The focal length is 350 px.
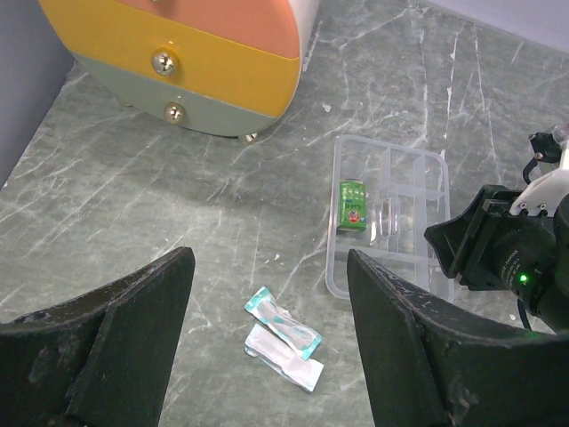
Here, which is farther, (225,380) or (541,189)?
(225,380)

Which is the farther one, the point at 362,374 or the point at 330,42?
the point at 330,42

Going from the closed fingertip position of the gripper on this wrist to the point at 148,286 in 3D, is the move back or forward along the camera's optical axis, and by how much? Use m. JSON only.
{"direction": "back", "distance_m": 0.048}

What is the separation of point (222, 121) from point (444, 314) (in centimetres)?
34.4

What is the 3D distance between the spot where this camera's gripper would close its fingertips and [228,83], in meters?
0.225

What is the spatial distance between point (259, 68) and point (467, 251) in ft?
0.825

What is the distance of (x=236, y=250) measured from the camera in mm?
400

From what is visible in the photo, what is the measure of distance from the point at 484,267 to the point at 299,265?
7.45 inches

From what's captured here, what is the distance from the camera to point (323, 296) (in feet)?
1.316

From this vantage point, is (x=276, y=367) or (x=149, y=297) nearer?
(x=149, y=297)

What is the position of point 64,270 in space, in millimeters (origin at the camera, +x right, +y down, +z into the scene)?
(-230, 58, 362)

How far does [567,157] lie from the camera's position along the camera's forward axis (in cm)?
25.2

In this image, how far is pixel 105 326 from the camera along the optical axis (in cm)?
7.7

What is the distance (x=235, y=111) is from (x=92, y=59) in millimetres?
144

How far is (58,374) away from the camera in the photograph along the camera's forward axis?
0.061 meters

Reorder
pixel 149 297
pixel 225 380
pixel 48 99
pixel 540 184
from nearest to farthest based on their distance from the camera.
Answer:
pixel 149 297, pixel 540 184, pixel 225 380, pixel 48 99

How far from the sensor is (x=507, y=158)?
513mm

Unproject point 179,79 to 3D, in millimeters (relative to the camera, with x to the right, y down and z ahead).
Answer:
(-99, -130, 329)

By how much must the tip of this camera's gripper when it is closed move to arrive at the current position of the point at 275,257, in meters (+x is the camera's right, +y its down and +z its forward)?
(-0.011, 0.030, 0.256)

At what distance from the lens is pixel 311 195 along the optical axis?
1.436 ft

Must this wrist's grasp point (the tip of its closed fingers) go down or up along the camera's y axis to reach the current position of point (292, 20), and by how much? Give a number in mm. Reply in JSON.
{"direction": "up", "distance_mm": 160}

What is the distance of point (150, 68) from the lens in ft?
1.064

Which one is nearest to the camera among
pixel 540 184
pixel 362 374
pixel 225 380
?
pixel 540 184

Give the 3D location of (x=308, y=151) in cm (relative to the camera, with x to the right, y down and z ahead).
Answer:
(3.3, -8.4, 45.7)

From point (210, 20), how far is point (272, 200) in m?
0.214

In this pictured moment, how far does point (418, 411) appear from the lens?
7.6 centimetres

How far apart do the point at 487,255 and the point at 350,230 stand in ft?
0.521
